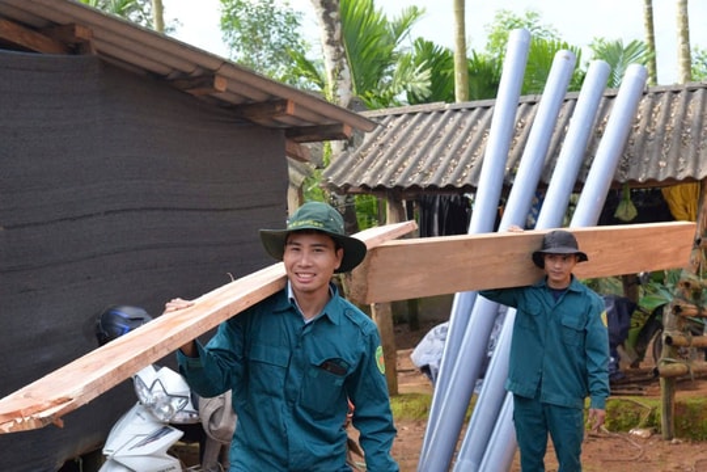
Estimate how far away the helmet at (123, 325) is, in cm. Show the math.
Edge pixels: (97, 342), (151, 316)
Actual size ~ 33.5 cm
Size in the image = sqrt((151 - 97)**2 + (342 - 316)**2) = 60 px
Focal length ~ 960 px
Distance = focal length * actual size / size in the image = 960 * 33.5 / 60 = 536.0 cm
